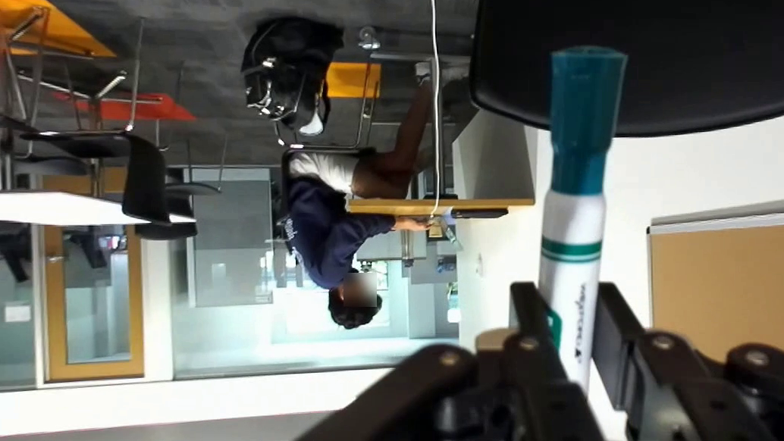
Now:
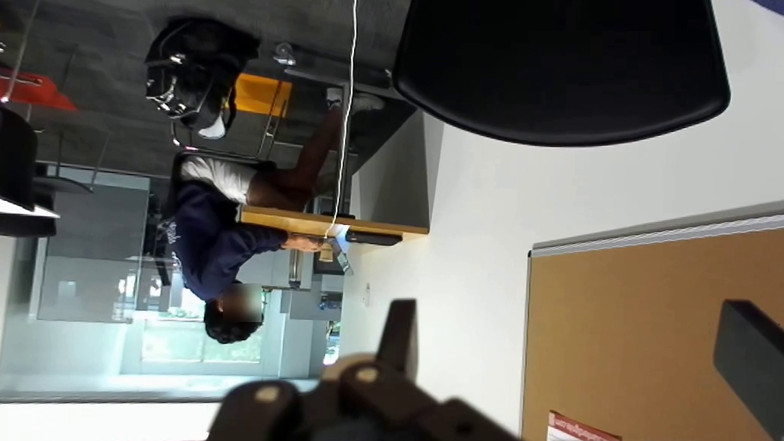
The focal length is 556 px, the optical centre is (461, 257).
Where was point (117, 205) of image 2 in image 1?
[245, 197]
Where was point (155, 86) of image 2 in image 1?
[253, 93]
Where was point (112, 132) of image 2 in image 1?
[229, 133]
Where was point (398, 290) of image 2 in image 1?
[510, 260]
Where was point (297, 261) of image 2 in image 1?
[408, 239]
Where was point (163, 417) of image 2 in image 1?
[310, 386]
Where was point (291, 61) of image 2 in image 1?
[376, 45]
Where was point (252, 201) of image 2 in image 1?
[357, 192]
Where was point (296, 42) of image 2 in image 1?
[378, 24]
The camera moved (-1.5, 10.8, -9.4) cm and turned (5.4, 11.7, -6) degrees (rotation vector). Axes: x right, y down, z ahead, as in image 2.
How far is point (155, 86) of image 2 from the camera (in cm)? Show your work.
Match in image 1: (253, 93)
Lens distortion: small
Without the rotation = (253, 93) rotated by (-5.4, -11.7, 6) degrees = (137, 107)
Disparity in y = 107 − 86 = 21 px
Pixels from centre = 107 − 257 = -150 px
Depth = (focal length × move down − pixels from centre × move ahead) ÷ disparity = (556 × 10.8 − (-150) × (-9.4)) ÷ 21 = (6004.8 − 1410) ÷ 21 = 4594.8 ÷ 21 = 218.8 cm
